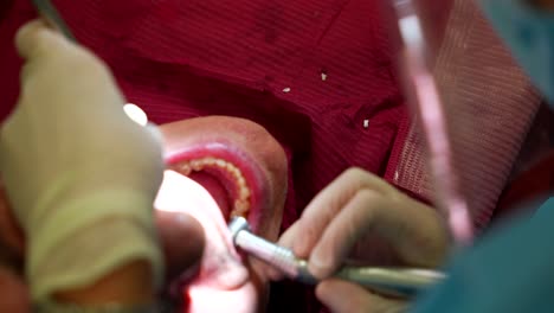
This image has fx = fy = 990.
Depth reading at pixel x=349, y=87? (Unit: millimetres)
746
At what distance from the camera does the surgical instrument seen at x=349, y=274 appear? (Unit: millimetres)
585
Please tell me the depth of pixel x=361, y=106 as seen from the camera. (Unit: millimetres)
735
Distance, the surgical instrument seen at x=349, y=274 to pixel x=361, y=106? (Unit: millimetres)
185
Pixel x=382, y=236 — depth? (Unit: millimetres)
594
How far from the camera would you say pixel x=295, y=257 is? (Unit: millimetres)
601
